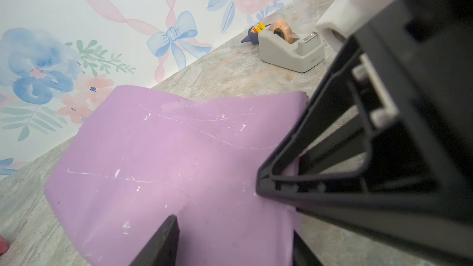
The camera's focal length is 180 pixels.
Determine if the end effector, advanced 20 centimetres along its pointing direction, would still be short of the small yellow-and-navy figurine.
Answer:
Yep.
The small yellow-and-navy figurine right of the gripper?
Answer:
Yep.
